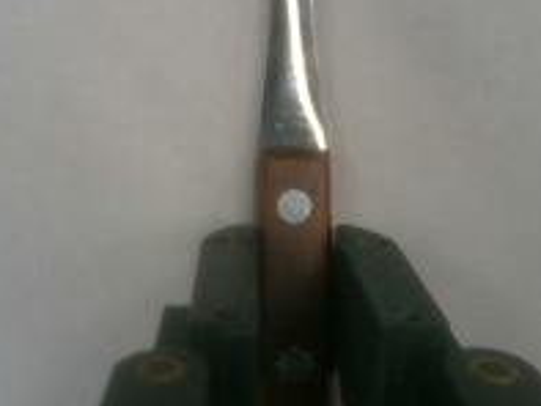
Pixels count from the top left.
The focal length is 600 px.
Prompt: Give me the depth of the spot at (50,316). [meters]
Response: 0.109

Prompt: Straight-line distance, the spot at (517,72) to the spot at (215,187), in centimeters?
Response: 6.1

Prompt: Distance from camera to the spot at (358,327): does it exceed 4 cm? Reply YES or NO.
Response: YES.

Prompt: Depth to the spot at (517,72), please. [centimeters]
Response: 11.7

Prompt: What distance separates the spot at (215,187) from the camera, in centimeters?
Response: 11.3

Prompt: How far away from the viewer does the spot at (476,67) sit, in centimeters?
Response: 11.7

